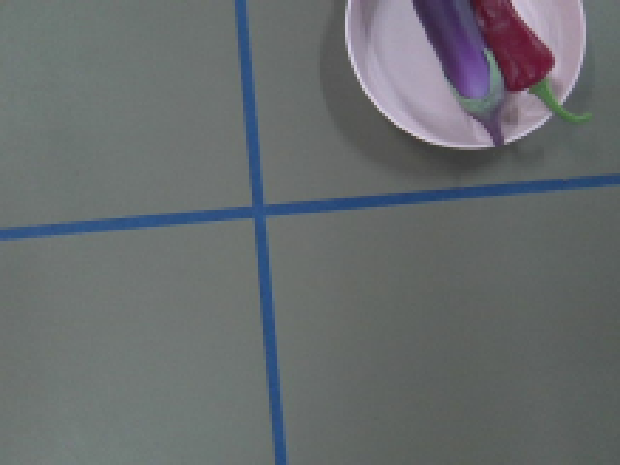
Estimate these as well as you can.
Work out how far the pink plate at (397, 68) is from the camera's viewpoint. roughly 0.387 meters
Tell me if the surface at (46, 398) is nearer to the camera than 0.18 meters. no
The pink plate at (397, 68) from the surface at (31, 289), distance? roughly 0.367 meters
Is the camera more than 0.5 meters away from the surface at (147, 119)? no
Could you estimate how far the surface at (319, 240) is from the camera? roughly 0.389 meters
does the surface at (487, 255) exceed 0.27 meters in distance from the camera yes
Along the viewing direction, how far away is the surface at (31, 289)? roughly 0.384 meters
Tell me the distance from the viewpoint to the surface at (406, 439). roughly 0.386 meters
